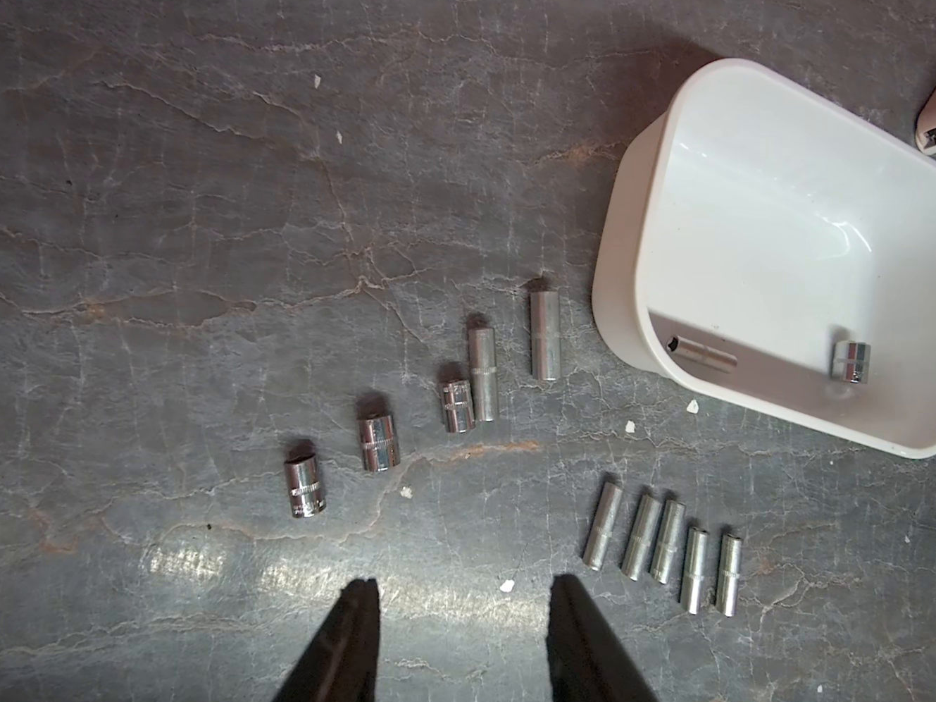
From the camera's view, which way should the gripper move to reach the long socket at (703, 354): right or left? Answer: right
If the long socket at (703, 354) and the short socket at (851, 362) are sorted by x with reverse=True, which ends up last, the short socket at (851, 362) or the long socket at (703, 354)? Answer: the long socket
